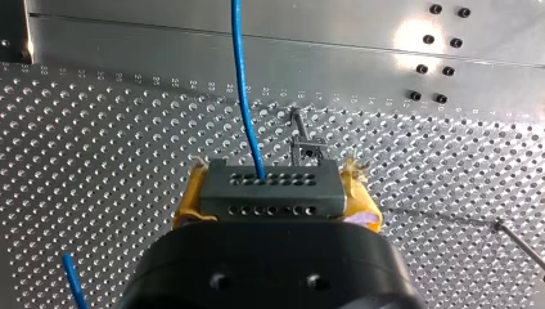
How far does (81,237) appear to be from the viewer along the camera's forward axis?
0.495 metres

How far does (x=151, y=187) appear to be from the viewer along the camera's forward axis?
1.543 ft

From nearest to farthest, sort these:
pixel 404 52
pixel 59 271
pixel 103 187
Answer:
pixel 404 52 < pixel 103 187 < pixel 59 271

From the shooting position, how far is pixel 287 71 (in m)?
0.421

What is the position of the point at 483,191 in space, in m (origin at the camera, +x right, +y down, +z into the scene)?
(0.264, 0.040, 0.480)

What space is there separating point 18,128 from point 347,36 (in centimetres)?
38.2

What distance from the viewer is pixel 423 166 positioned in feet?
1.531

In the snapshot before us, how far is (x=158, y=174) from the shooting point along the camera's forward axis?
1.522 feet

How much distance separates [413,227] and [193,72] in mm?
333

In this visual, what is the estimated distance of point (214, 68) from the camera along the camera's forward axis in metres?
0.419

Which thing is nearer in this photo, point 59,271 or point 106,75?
point 106,75

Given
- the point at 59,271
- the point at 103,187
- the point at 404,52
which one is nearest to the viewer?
the point at 404,52

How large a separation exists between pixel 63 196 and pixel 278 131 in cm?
27.4

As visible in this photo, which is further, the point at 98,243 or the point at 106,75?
the point at 98,243

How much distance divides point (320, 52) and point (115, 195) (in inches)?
11.72

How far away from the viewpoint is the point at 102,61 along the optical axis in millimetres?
414

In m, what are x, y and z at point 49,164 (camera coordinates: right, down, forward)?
(-0.262, 0.006, 0.456)

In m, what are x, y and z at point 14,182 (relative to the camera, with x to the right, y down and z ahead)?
(-0.309, 0.028, 0.465)

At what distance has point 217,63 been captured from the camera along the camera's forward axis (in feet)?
1.367

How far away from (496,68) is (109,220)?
0.488m

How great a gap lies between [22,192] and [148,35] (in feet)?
0.825

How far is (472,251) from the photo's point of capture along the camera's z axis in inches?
20.22
